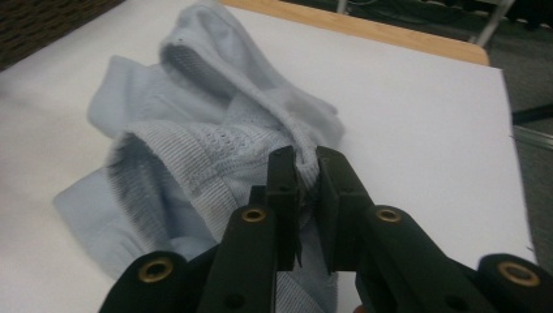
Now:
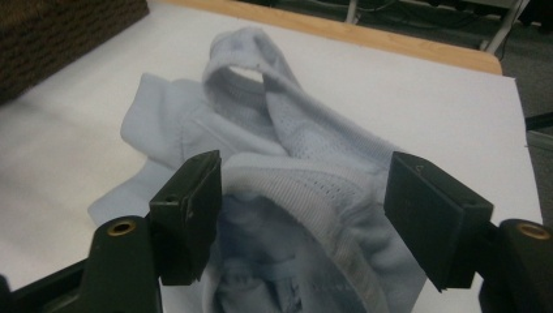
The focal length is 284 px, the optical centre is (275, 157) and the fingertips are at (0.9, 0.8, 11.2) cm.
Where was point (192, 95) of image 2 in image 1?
[157, 74]
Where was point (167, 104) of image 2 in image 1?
[133, 84]
